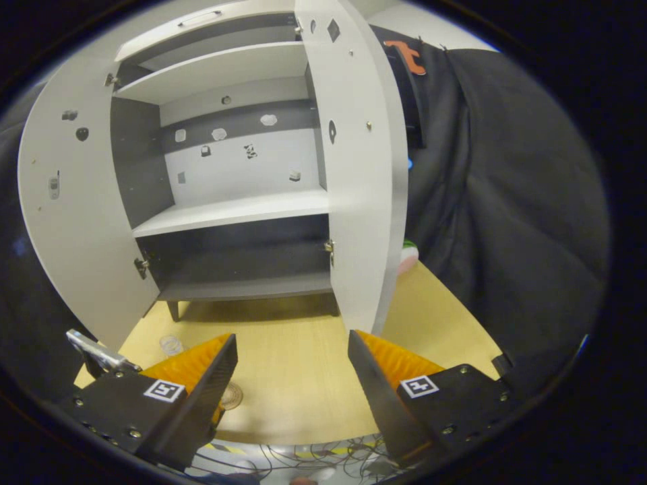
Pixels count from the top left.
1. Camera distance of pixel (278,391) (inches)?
Roughly 13.3 inches.
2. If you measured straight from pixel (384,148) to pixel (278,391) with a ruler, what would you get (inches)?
Roughly 19.3 inches.
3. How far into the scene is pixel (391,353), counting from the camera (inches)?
Roughly 4.3 inches.
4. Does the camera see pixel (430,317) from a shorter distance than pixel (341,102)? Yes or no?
No.
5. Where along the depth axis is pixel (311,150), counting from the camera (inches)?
Roughly 23.2 inches.
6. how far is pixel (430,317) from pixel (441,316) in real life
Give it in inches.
Roughly 1.6 inches.
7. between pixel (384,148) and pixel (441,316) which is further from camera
Pixel (441,316).
